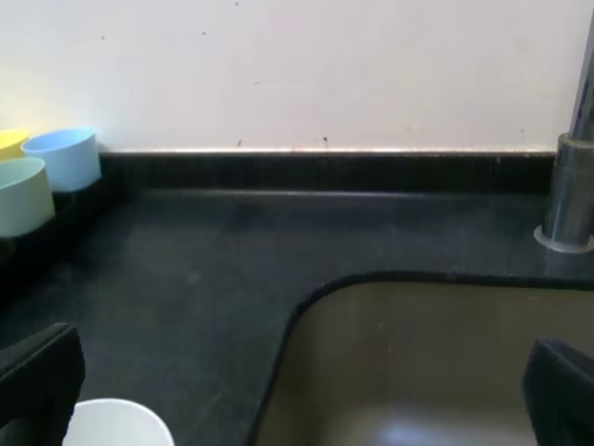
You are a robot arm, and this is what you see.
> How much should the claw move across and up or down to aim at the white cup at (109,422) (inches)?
Left 3.3 in and down 3.8 in.
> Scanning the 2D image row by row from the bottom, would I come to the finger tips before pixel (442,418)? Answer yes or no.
No.
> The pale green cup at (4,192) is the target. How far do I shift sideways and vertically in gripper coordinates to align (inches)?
Left 10.6 in and down 4.3 in.
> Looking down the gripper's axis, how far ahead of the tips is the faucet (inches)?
9.9 in.
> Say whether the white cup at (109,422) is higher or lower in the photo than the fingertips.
Lower.
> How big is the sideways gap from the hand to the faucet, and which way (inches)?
Right 8.5 in.
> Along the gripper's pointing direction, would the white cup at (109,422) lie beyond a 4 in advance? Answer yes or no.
No.
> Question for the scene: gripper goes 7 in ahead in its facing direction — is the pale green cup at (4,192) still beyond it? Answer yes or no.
Yes.
